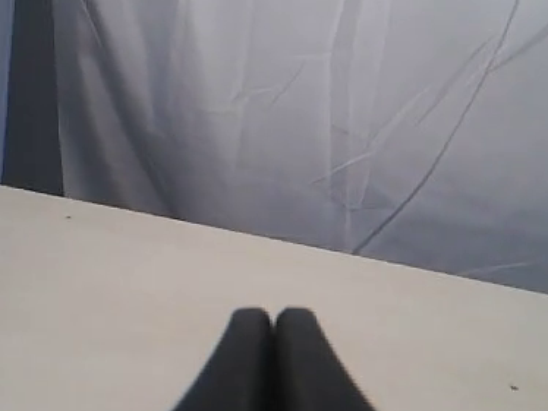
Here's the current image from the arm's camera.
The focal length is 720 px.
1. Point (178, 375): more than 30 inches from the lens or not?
no
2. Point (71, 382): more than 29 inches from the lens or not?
no
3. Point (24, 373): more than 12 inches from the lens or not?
yes
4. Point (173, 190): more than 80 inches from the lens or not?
no
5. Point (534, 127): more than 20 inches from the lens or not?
yes
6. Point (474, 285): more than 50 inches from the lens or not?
no
